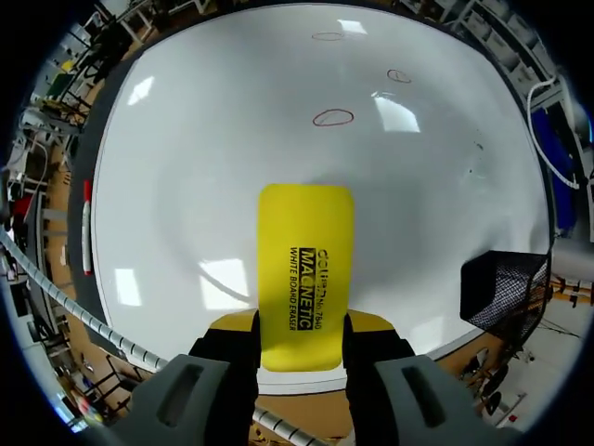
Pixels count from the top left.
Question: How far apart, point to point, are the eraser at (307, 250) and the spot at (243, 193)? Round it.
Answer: About 10cm.

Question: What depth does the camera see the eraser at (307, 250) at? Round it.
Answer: About 9cm.

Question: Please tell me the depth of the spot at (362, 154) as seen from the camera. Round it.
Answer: About 16cm.

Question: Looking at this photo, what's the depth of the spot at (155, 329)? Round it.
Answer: About 16cm.

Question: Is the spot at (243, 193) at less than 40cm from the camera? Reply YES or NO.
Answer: YES.

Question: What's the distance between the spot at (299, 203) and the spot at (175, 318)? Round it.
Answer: About 18cm.

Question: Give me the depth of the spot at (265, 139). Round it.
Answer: About 16cm.

